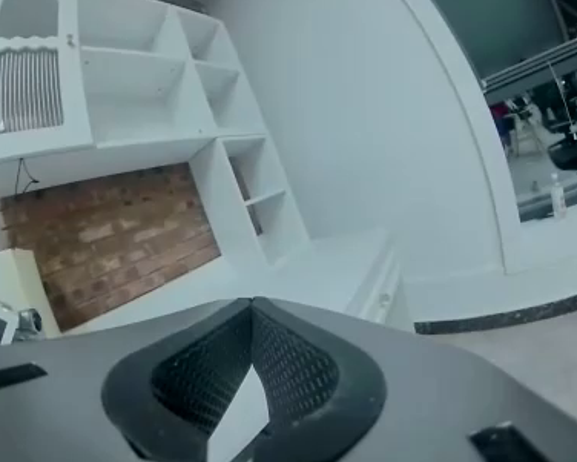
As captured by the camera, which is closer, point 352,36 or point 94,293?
point 94,293

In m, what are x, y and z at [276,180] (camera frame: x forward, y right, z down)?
(0.949, -0.047, -0.209)

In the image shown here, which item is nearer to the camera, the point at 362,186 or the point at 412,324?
the point at 412,324

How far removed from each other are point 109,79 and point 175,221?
0.582 m

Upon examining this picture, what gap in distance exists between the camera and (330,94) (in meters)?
0.958

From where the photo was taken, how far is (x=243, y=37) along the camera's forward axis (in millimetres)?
1035

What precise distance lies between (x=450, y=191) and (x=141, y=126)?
49.62 inches

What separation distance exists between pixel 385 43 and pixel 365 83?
0.196 meters

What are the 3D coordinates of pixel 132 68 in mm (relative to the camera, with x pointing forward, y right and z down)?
(536, -510, -516)

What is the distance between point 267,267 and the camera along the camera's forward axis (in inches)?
31.26

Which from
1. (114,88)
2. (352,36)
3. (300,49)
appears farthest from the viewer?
(300,49)

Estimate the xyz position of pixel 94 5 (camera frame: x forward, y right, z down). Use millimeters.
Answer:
(393, -670, -750)

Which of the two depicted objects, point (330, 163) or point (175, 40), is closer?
point (175, 40)

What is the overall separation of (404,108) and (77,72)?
3.729 feet

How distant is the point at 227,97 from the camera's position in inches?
35.33

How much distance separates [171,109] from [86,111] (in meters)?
0.421

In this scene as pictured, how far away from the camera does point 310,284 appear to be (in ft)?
1.998

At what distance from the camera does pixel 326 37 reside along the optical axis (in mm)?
847

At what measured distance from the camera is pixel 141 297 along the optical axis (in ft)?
2.275

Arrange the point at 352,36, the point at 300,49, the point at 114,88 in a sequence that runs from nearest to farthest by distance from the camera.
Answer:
the point at 114,88, the point at 352,36, the point at 300,49

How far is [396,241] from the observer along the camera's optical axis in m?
1.068

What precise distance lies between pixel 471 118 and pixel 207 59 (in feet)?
3.899

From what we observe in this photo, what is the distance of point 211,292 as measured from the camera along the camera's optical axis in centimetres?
79.2
